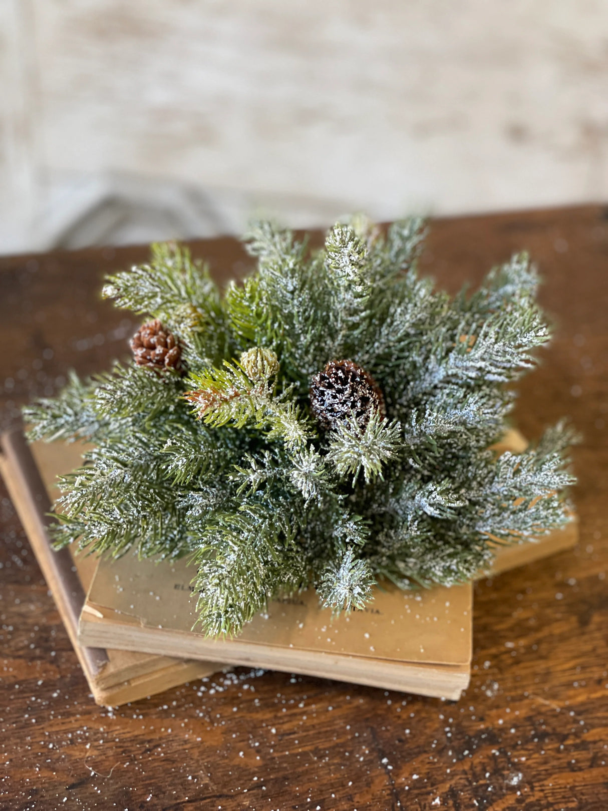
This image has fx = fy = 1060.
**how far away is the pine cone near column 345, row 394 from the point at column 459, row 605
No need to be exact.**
around 6 in

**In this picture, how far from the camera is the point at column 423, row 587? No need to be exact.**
around 22 in

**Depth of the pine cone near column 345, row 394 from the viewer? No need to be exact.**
around 20 in

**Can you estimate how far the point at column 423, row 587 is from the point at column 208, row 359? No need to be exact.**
around 7 in

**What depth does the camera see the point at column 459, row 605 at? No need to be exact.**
around 22 in

